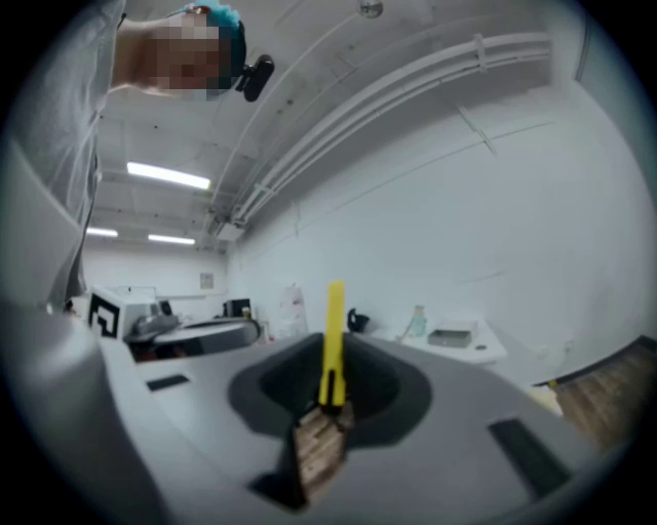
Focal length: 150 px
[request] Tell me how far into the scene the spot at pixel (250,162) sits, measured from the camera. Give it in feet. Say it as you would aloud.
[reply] eight feet
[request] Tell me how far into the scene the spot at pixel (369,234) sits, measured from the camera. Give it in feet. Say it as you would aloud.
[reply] five feet
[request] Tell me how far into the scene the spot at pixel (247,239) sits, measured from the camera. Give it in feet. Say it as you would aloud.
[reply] eleven feet
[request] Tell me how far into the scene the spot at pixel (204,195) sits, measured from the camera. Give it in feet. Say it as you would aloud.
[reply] eight feet
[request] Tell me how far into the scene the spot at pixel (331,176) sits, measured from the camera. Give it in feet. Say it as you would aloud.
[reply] six feet
